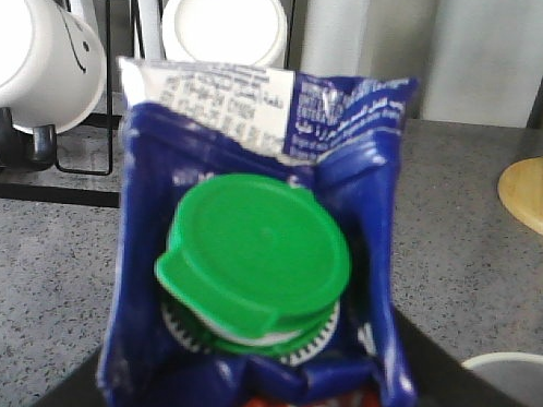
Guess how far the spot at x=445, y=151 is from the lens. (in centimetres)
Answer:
Its depth is about 53.0 centimeters.
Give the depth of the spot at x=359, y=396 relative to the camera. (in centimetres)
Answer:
8.6 centimeters from the camera.
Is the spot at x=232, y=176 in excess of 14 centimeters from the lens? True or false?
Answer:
False
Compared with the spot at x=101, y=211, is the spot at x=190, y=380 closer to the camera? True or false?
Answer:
True
